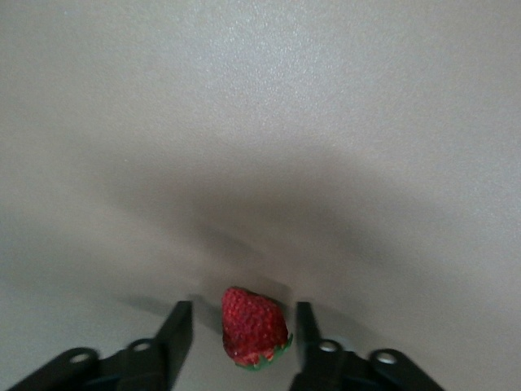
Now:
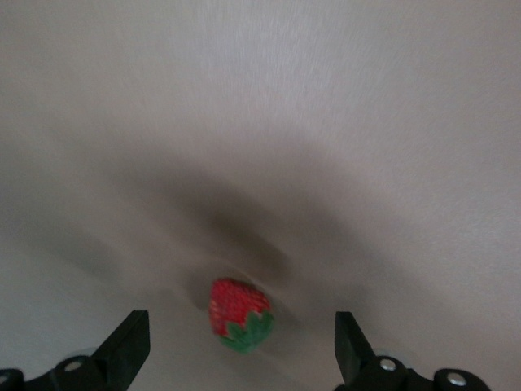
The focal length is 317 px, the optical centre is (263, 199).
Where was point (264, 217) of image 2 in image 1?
[296, 220]
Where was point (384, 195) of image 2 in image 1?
[420, 173]
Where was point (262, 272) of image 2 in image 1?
[303, 278]
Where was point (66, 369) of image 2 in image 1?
on the gripper
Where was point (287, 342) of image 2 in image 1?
hidden
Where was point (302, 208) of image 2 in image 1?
[334, 203]
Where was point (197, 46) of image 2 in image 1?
[194, 56]
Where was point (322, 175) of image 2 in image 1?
[349, 164]
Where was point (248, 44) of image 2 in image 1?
[246, 42]
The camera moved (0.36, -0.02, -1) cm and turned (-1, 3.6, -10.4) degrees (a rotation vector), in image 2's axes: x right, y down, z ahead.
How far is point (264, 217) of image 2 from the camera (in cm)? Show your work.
Same point in image 1: (296, 220)
Lens distortion: small
Without the rotation = (296, 220) rotated by (1, -3.6, 10.4) degrees = (272, 218)
Shift in x = 272 - 264 = 8 px, too small to triangulate
Depth ≈ 16.8 cm
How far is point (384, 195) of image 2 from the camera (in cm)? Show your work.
Same point in image 1: (420, 173)
Lens distortion: small
Without the rotation = (420, 173) rotated by (1, -3.6, 10.4) degrees = (399, 194)
Shift in x = 399 - 384 = 15 px
Pixels from centre = 399 - 263 = 136 px
Depth = (focal length × move right - pixels from centre × move ahead) / shift = (317 × 0.36 - 136 × (-1)) / 15 = (114.12 - (-136)) / 15 = 250.12 / 15 = 16.7 cm
